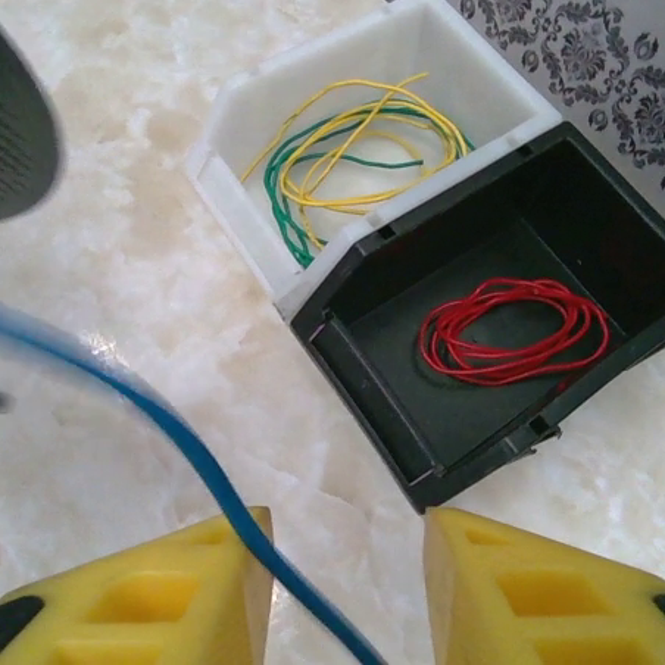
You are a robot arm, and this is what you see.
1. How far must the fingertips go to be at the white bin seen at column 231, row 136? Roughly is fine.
11 inches
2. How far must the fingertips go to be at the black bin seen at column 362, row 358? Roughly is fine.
8 inches
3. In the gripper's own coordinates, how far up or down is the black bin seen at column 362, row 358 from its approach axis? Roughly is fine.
down by 3 inches
